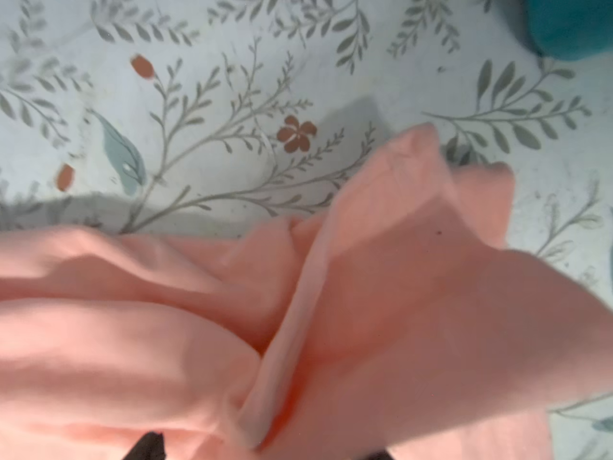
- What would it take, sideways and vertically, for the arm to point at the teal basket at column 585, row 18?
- 105 millimetres right; 107 millimetres up
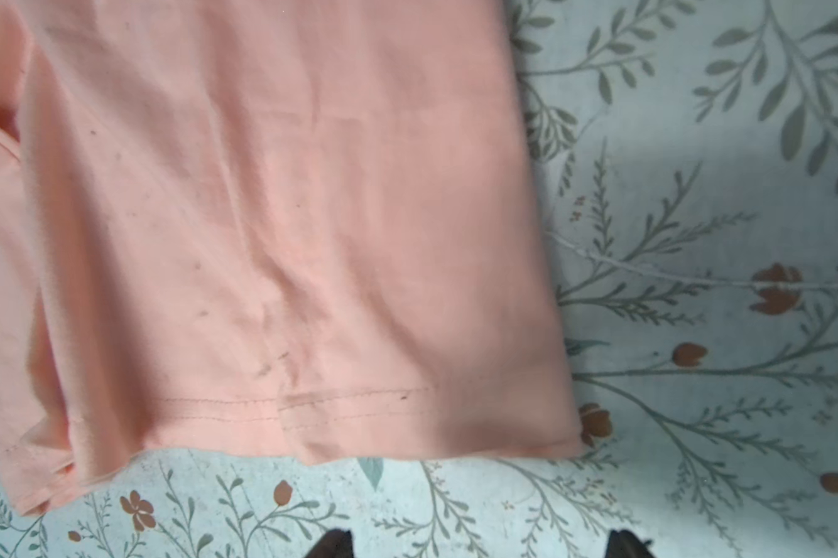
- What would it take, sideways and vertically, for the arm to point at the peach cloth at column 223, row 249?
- 85 millimetres left; 41 millimetres up
